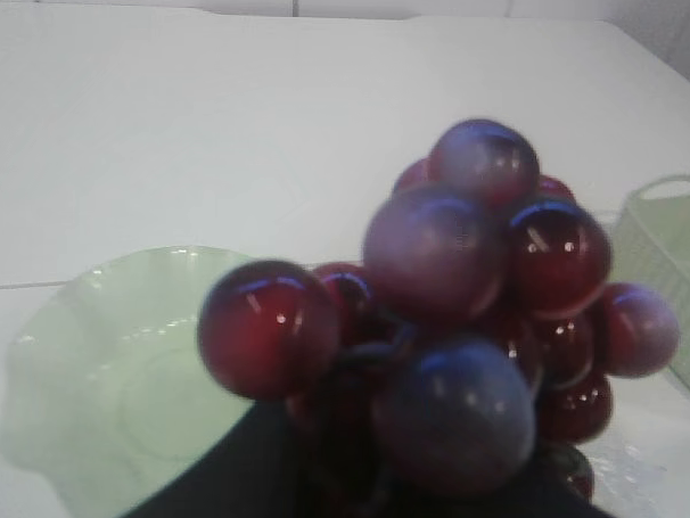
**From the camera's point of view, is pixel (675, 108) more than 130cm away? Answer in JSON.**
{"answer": false}

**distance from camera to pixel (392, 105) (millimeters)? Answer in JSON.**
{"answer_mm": 766}

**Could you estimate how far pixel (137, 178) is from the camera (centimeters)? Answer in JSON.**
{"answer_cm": 60.0}

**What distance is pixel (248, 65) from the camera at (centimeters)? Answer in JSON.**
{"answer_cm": 79.9}

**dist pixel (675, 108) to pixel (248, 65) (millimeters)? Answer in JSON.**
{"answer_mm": 643}

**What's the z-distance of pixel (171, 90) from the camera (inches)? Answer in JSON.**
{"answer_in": 28.8}

